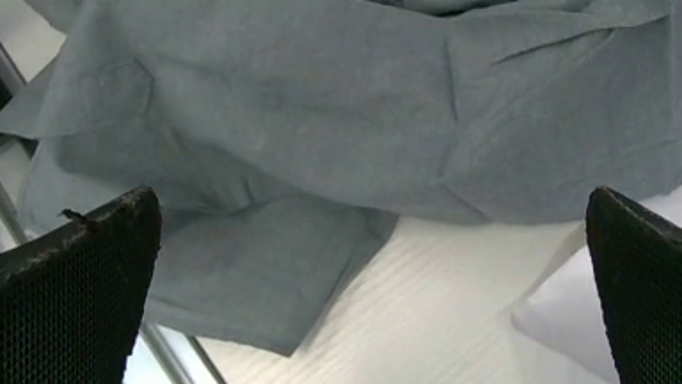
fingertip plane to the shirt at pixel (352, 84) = 0.125 m
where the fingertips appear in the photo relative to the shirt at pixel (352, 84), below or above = Below
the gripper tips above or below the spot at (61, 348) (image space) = Above
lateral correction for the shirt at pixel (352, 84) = Left
